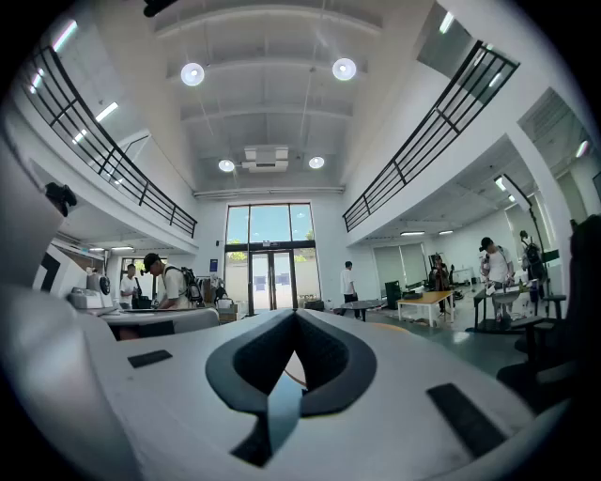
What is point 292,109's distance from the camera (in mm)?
3261

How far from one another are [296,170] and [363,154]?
2.82 m

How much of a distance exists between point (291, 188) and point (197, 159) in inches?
152.10

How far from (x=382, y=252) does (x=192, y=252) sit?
288.26 inches

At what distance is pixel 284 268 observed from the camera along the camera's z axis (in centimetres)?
501.4

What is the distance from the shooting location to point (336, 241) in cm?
521.0

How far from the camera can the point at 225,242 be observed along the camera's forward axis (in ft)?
16.40

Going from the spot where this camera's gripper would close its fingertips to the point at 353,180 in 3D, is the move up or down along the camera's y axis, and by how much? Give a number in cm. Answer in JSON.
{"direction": "up", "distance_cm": 217.7}

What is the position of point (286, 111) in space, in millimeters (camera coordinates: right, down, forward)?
(-296, -3809, 3284)

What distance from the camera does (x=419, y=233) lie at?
387.0 cm

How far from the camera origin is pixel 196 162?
171.73 inches

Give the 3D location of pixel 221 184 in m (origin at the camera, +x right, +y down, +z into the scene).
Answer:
(-3.089, -2.311, 5.149)

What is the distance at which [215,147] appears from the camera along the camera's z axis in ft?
13.31

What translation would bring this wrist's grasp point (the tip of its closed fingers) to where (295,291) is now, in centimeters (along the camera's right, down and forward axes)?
(-5.3, 171.4, 468.7)

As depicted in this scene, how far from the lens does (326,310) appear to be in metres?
4.26

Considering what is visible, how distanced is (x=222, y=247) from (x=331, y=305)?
14.098 feet

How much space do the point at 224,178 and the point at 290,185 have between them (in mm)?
2791

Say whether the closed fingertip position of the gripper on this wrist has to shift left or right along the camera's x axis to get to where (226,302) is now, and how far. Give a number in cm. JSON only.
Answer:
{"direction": "left", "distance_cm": 199.6}

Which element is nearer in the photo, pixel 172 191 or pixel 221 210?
pixel 172 191

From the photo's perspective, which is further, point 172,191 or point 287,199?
point 287,199

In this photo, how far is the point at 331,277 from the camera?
4.82m

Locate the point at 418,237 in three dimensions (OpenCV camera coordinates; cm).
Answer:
(549.4, -18.4, 526.9)

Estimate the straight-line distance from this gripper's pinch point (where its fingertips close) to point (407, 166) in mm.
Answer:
3571

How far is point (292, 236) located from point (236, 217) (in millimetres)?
2376
